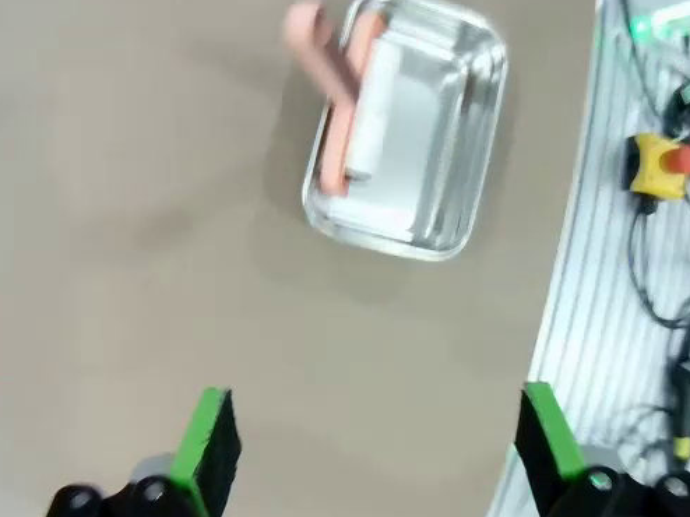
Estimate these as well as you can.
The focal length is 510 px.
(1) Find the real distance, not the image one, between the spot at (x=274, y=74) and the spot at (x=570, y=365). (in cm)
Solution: Best guess: 51.5 cm.
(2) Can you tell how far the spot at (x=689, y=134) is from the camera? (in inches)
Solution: I'd say 24.2 in.
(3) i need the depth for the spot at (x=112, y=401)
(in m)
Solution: Approximately 0.370 m.
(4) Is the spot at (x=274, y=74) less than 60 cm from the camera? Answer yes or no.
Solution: yes
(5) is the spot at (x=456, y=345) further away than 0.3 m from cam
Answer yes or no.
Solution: yes
